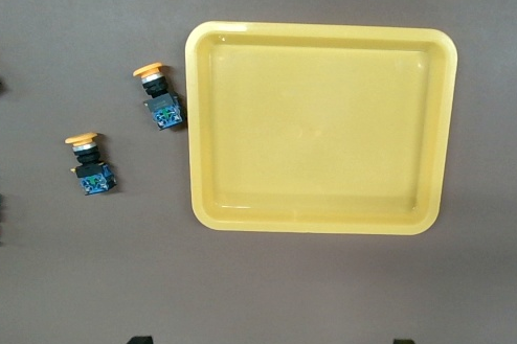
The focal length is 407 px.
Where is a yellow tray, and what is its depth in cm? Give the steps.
Location: (318, 127)
Opposite edges: (187, 125), (448, 133)
Span in the image = sqrt((448 - 187)**2 + (133 - 125)**2) = 261 px
Physical span ~ 33.5 cm
Distance from the camera = focal length * physical span / span in the image = 407 * 33.5 / 261 = 52.2 cm
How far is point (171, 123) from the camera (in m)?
0.516
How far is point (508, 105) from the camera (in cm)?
53.8
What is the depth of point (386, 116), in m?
0.541
